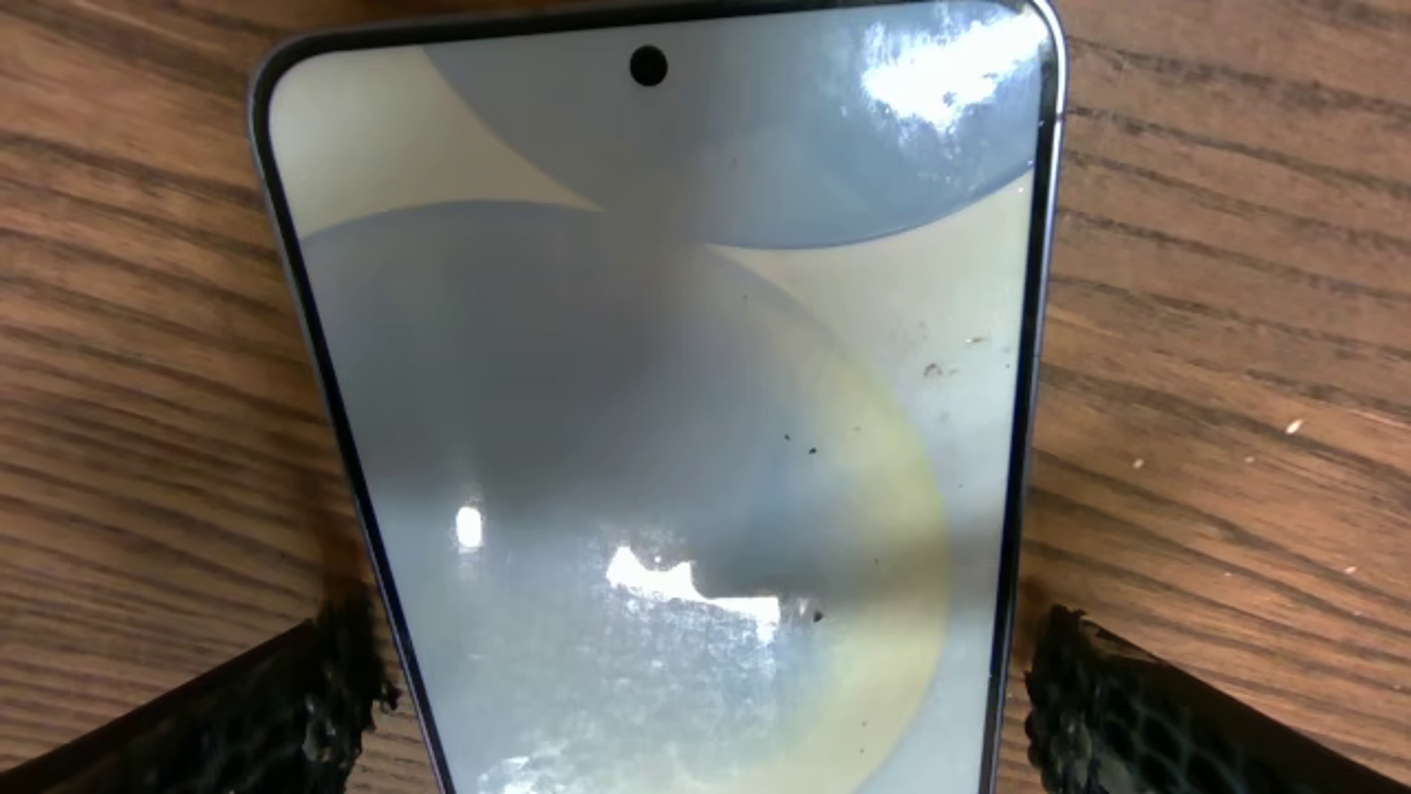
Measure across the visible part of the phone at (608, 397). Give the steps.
Real size ≈ 7.9 cm
Endpoints: (325, 397), (1032, 397)
Size in the image = 1032 - 325 = 707 px
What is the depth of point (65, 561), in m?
0.091
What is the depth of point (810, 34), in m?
0.066
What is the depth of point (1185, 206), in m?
0.080
